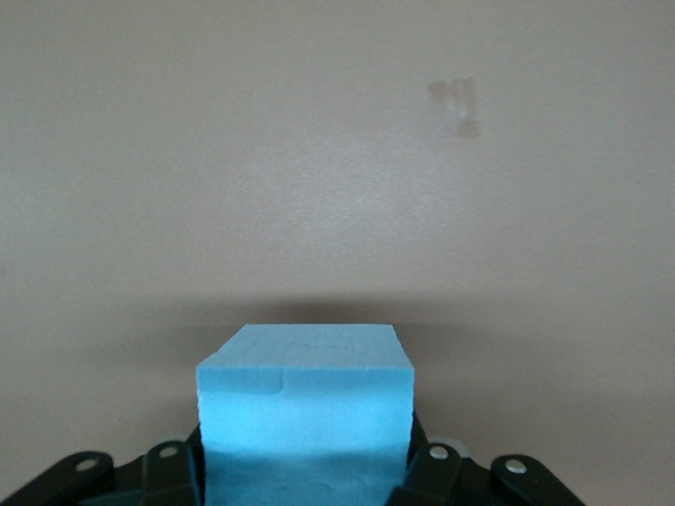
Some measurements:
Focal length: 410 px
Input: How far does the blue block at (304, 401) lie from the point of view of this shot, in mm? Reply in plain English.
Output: The camera sees the blue block at (304, 401) at a depth of 116 mm.
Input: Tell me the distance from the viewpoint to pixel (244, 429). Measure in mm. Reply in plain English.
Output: The camera is separated from pixel (244, 429) by 117 mm.
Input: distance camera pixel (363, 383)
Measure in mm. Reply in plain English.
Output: The range from the camera to pixel (363, 383) is 115 mm.
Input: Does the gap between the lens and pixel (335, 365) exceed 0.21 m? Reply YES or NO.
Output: NO
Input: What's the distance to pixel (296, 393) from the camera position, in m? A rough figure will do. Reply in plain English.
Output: Pixel (296, 393) appears at a camera distance of 0.12 m.
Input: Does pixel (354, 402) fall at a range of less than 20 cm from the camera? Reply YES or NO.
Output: YES
